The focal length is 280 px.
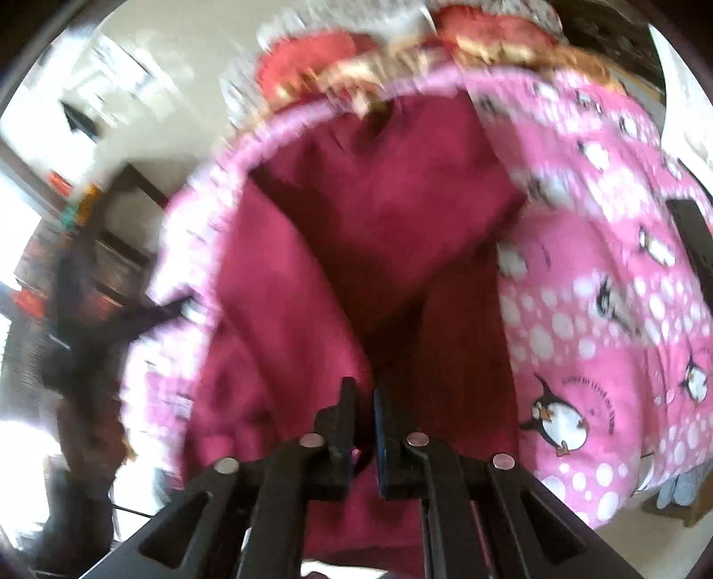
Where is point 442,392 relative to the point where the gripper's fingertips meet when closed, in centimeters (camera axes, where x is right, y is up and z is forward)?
(5.4, -1.4, 4.2)

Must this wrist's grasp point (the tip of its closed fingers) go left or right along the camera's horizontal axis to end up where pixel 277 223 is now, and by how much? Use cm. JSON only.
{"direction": "left", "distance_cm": 7.7}

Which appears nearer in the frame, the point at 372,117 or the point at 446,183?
the point at 446,183

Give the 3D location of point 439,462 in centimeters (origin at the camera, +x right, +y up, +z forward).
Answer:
(2.3, -4.2, 6.8)

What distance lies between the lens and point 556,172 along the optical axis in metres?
0.205

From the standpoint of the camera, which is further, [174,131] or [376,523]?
[174,131]

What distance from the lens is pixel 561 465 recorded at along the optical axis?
0.393 feet

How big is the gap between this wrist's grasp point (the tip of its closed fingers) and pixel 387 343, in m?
0.078

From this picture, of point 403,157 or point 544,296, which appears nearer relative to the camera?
point 544,296

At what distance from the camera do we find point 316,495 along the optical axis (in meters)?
0.068

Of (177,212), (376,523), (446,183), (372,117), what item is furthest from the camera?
(177,212)

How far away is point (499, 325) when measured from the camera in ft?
0.595

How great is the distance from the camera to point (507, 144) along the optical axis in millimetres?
233

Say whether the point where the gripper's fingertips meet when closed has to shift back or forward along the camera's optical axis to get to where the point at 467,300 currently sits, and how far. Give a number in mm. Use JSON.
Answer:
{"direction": "forward", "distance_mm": 63}

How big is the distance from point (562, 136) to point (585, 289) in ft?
0.699

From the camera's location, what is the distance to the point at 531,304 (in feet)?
0.581

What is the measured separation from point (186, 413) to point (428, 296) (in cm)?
29.3

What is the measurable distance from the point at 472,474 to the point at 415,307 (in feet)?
0.482

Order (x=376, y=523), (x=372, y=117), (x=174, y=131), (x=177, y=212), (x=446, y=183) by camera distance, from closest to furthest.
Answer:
(x=376, y=523) → (x=446, y=183) → (x=372, y=117) → (x=177, y=212) → (x=174, y=131)

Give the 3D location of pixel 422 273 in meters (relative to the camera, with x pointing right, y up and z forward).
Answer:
(0.048, 0.032, 0.203)

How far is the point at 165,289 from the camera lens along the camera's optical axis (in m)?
0.373

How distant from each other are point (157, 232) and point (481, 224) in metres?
2.252

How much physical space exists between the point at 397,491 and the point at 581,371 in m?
0.158

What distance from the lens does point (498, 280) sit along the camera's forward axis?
19.6 cm

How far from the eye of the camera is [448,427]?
0.160 meters

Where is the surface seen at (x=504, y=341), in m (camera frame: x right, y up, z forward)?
(0.103, -0.019, 0.175)

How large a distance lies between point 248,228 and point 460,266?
206 mm
